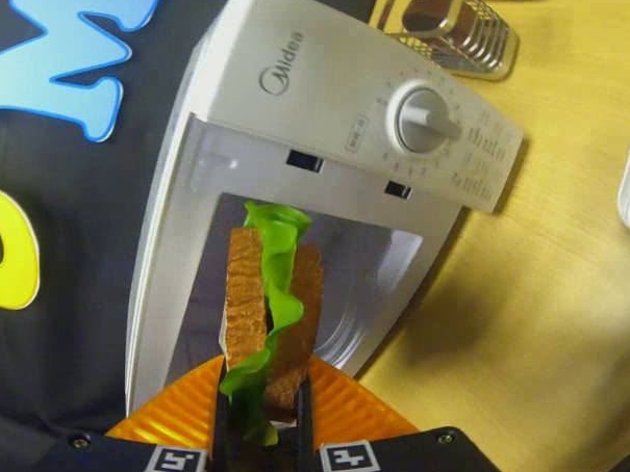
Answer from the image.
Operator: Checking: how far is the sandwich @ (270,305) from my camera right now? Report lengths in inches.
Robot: 4.5 inches.
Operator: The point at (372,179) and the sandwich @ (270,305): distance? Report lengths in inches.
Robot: 5.2 inches.
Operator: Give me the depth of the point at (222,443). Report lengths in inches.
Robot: 2.9 inches.
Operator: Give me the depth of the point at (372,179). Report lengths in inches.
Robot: 8.3 inches.
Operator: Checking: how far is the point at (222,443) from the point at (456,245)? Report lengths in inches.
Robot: 11.1 inches.
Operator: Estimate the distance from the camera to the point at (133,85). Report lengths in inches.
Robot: 15.3 inches.
